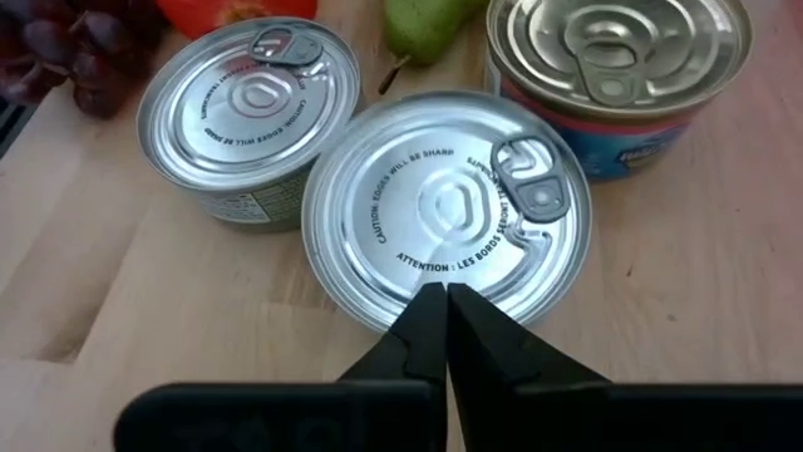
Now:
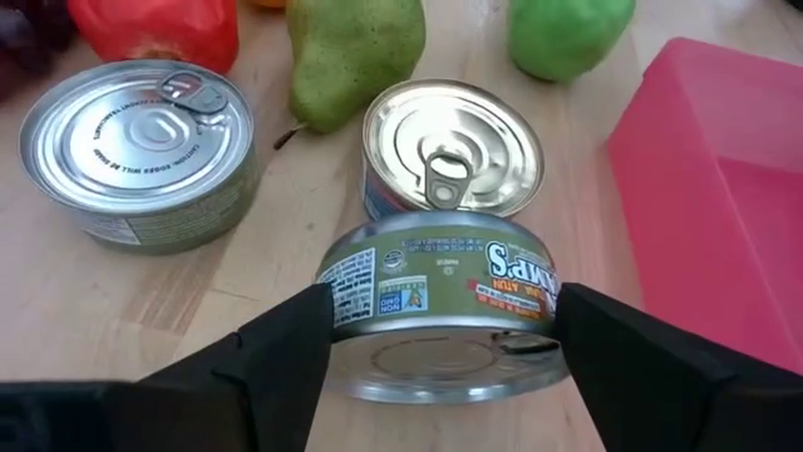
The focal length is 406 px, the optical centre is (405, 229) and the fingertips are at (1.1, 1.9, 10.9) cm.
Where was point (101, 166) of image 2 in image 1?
[215, 144]
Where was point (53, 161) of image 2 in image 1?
[171, 149]
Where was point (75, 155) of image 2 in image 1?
[189, 138]
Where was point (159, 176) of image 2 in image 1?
[274, 141]
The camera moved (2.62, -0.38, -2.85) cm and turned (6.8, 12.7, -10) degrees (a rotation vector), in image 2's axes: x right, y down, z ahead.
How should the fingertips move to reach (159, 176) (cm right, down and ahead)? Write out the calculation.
Same point in image 1: (274, 141)
Lens distortion: small
With the camera's turn undone = (274, 141) rotated by (-6.8, -12.7, 10) degrees = (185, 153)
Disparity in x = 185 − 159 = 26 px
Pixels from centre = 185 − 405 = -220 px
Depth = (focal length × move right − pixels from centre × move ahead) ÷ disparity = (406 × 2.62 − (-220) × (-2.85)) ÷ 26 = (1063.72 − 627) ÷ 26 = 436.72 ÷ 26 = 16.8 cm
Right of the camera = (x − centre x) × depth ÷ focal length = (159 − 405) × 16.8 ÷ 406 = -10.2 cm
Down from the camera = (y − centre y) × depth ÷ focal length = (176 − 229) × 16.8 ÷ 406 = -2.2 cm
Offset = (right, down, depth) − fingertips = (-10.2, -2.2, 16.8) − (1.1, 1.9, 10.9) = (-11.3, -4.1, 5.9) cm
If I closed now, would that point be between the fingertips? no
